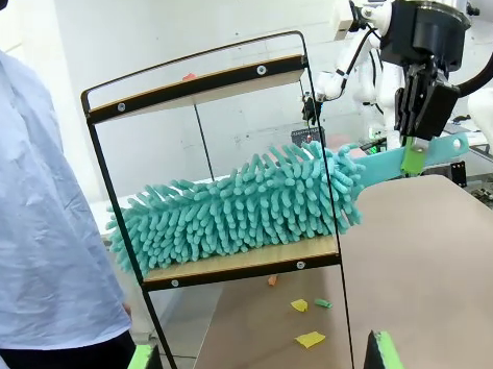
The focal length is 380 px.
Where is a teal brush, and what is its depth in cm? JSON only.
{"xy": [273, 201], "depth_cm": 37.8}
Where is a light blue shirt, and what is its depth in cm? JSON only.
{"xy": [5, 267], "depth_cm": 50.1}
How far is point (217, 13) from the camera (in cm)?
313.0
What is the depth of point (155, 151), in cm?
283.5
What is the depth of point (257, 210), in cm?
38.5
